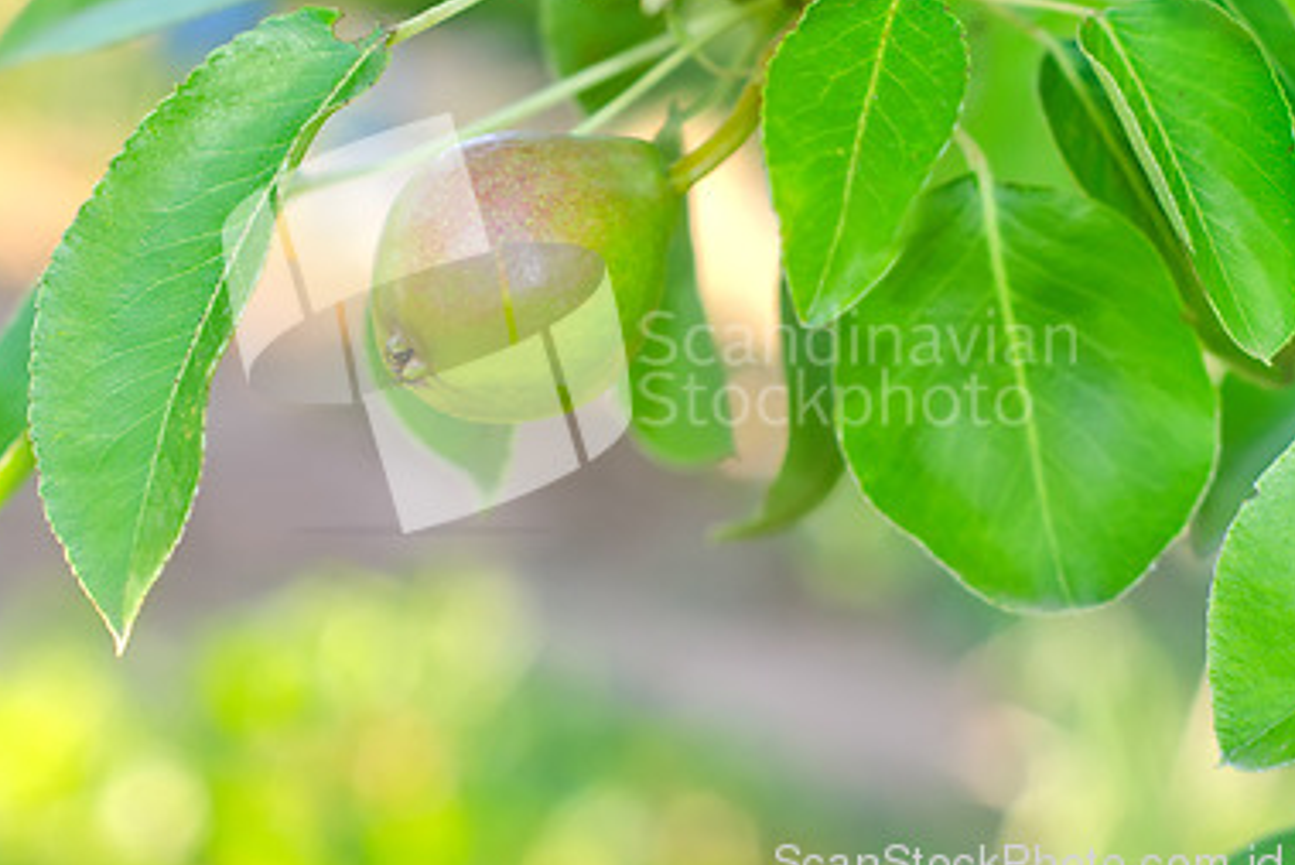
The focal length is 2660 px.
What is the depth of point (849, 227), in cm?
25.7
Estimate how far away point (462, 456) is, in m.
0.33
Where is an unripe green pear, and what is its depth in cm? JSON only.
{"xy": [521, 271], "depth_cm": 28.2}
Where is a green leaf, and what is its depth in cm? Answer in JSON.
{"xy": [172, 292], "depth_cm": 25.2}
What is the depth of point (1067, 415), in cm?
28.5
